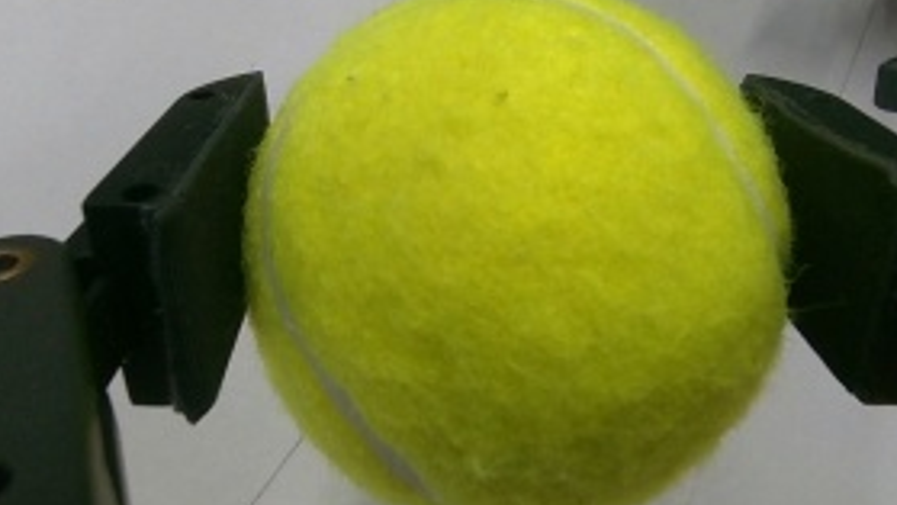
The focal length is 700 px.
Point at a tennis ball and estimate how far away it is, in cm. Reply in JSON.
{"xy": [516, 233], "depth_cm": 7.1}
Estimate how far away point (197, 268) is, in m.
0.082
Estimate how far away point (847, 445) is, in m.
0.198
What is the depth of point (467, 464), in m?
0.073
